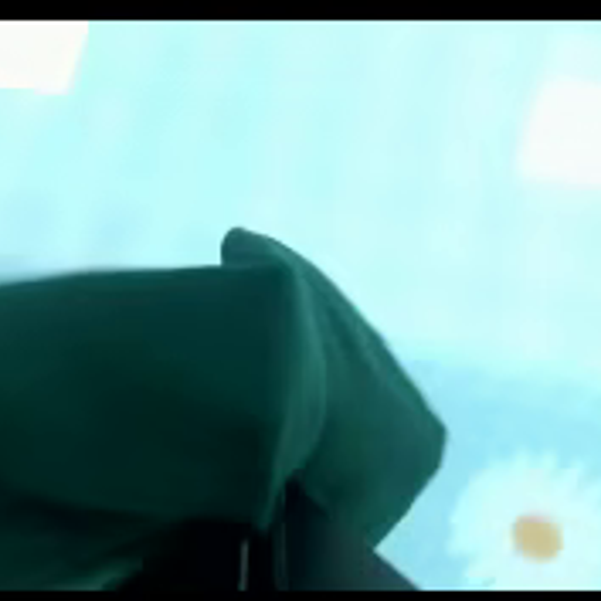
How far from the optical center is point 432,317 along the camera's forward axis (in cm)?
64.1

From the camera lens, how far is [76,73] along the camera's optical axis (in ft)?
2.49

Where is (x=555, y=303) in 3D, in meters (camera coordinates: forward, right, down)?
(0.640, 0.204, 0.003)

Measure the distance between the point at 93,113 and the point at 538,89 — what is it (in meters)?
0.41

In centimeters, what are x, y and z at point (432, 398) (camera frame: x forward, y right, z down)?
(61.1, 10.3, 7.7)

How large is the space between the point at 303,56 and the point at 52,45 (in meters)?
0.25

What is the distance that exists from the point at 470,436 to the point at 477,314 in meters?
0.10

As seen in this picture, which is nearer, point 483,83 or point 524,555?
point 524,555

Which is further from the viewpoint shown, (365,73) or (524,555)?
(365,73)

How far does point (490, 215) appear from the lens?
676 millimetres

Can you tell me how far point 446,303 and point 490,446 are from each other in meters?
0.12

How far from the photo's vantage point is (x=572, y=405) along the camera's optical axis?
604mm

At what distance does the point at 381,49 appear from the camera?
2.470 ft

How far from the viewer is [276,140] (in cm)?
71.6

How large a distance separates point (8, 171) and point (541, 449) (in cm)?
52.1

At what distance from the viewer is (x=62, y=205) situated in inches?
27.42

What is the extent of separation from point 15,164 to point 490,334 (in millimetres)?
451

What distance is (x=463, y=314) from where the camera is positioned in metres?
0.64

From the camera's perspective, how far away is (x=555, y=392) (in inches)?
23.99

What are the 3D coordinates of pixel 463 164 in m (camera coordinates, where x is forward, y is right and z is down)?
(0.697, 0.142, -0.118)
